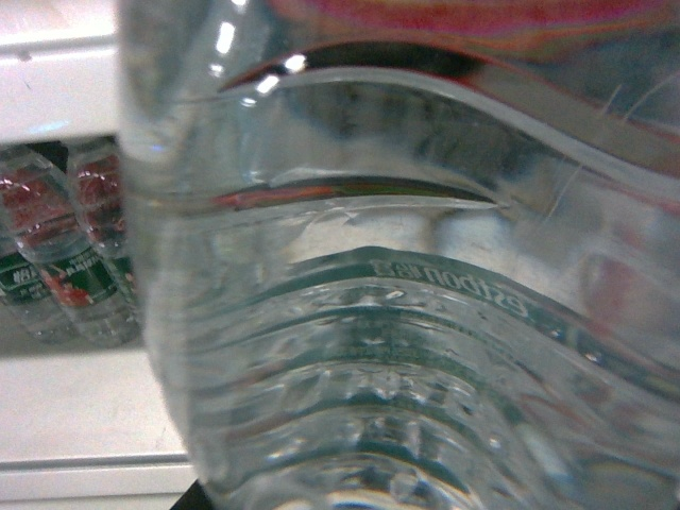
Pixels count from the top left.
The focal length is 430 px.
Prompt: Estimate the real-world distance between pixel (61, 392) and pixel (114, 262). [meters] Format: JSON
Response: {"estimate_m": 0.139}

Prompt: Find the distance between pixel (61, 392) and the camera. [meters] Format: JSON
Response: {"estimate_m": 0.387}

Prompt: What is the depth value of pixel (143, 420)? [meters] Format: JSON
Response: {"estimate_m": 0.358}

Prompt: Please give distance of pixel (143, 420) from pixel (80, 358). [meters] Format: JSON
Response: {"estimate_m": 0.114}

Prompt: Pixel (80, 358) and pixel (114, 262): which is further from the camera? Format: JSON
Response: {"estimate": "pixel (80, 358)"}

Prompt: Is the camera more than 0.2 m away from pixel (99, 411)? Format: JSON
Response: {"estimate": true}

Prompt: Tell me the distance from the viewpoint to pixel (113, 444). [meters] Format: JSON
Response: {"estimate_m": 0.344}

